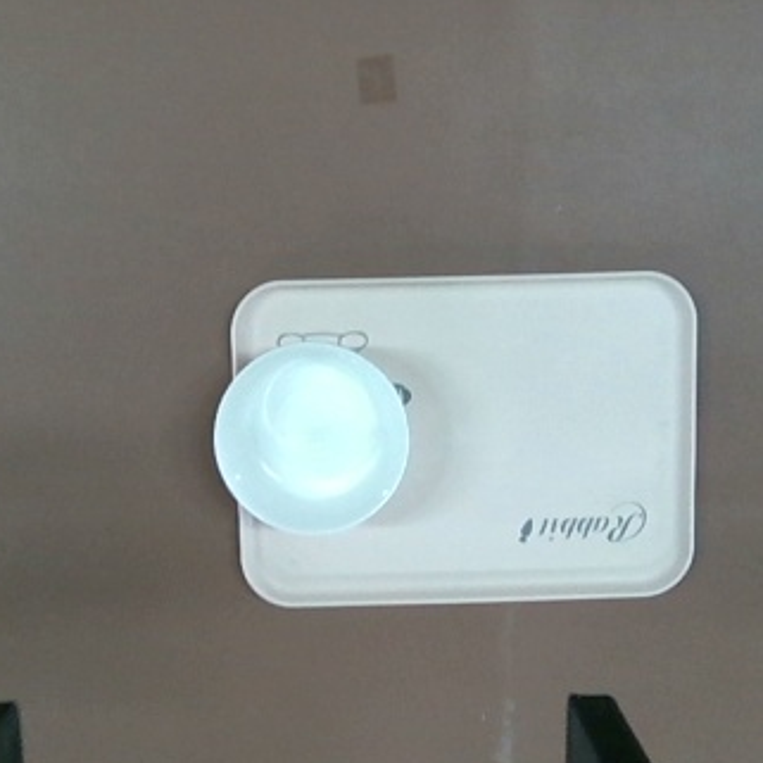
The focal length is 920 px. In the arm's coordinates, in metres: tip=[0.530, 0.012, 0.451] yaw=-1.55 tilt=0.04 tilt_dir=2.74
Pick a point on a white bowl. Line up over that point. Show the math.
White bowl: pixel (310, 438)
Where the gripper would land: (351, 382)
Offset right in the image ≈ -0.028 m
Offset up in the image ≈ -0.037 m
Image right, in the arm's axes = (cos(yaw), sin(yaw)) = (cos(-1.55), sin(-1.55)) = (0.021, -1.000)
Image up, in the arm's axes = (-sin(yaw), cos(yaw)) = (1.000, 0.021)
Move = offset right × image right + offset up × image up = -0.028 × (0.021, -1.000) + (-0.037) × (1.000, 0.021) = (-0.038, 0.027) m
New position = tip + move = (0.530, 0.012) + (-0.038, 0.027) = (0.492, 0.039) m
Length of the move = √((-0.038)² + 0.027²) = 0.047 m
Lined up before the move (within 0.02 m)? 0.047 ≥ 0.02, so no
